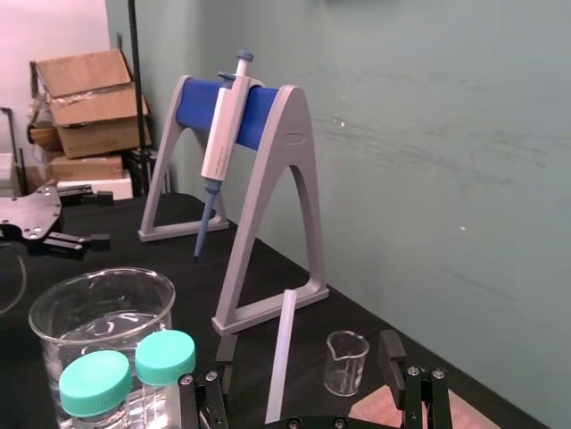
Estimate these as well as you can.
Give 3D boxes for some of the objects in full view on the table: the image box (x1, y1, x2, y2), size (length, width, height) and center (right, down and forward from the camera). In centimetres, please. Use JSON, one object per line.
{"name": "small glass beaker", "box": [324, 331, 369, 397], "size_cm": [4.0, 3.6, 4.9], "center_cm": [5.9, 14.7, 34.1]}

